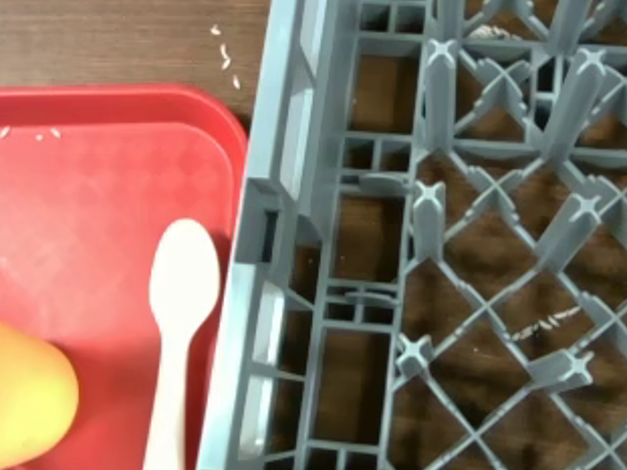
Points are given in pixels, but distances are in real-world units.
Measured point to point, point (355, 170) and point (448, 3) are 8.5 cm apart.
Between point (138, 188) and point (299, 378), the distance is 13.4 cm.
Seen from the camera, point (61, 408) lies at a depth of 30.0 cm.
